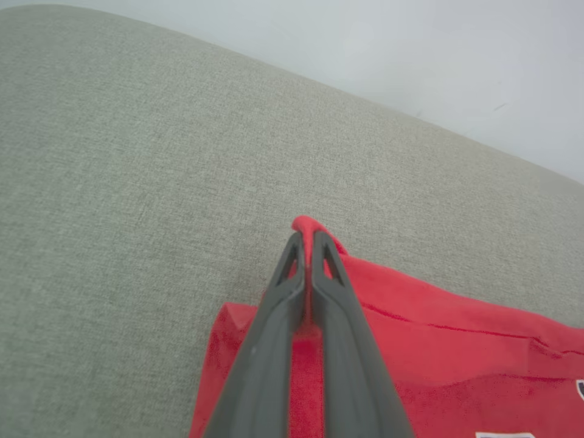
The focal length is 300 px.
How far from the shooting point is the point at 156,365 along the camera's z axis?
0.437 ft

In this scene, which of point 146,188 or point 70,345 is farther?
point 146,188

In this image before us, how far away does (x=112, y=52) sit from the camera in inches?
9.66

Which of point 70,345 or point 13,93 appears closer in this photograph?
point 70,345

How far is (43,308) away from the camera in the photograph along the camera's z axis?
0.13 metres

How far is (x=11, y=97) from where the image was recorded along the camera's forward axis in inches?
7.63

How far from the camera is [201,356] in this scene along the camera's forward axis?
13.9 cm

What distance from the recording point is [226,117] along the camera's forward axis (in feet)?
0.75

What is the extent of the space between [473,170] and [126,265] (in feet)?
1.03

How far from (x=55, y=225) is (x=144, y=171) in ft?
0.18

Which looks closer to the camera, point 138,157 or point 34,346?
point 34,346

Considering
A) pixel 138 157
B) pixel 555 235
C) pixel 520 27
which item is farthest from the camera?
pixel 520 27

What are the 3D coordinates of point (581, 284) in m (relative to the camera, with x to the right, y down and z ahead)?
(0.251, 0.057, 0.240)

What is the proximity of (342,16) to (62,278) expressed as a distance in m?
0.43

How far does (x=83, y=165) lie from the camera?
17.6 centimetres

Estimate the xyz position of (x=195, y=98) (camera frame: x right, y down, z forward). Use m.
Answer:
(-0.076, -0.095, 0.233)

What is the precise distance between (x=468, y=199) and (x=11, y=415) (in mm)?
315

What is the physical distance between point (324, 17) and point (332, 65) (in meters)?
0.07

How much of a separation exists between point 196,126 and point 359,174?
0.13 metres

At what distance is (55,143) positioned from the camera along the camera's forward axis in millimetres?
180

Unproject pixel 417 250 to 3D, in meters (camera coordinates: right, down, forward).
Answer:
(0.087, 0.022, 0.204)

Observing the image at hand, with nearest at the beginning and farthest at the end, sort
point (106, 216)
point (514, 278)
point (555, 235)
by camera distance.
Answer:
point (106, 216) → point (514, 278) → point (555, 235)

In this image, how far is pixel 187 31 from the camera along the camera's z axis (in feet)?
1.42
